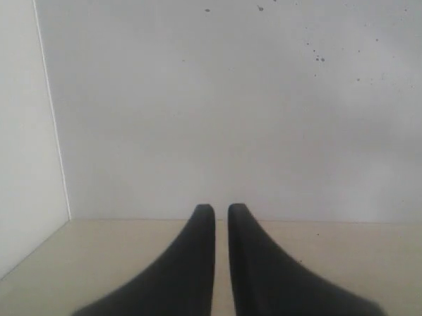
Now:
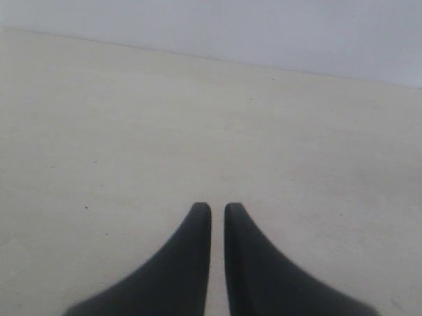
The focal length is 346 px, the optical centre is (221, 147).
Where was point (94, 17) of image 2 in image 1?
[146, 201]
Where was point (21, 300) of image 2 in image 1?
out of view
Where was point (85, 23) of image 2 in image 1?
[137, 207]
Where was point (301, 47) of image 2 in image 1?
[331, 206]
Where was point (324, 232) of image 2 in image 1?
out of view
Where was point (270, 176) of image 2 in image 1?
out of view
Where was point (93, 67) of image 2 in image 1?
[145, 248]
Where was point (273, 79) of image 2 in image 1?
[310, 239]
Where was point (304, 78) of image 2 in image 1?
[340, 234]
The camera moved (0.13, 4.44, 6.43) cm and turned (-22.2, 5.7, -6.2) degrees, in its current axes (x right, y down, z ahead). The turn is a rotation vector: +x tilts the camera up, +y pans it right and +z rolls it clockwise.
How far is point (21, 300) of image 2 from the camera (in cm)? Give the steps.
Match in image 1: out of view, so can't triangulate
Estimated depth ≈ 25.0 cm
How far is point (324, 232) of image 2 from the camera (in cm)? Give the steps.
Match in image 1: out of view, so can't triangulate
Estimated depth ≈ 34.3 cm
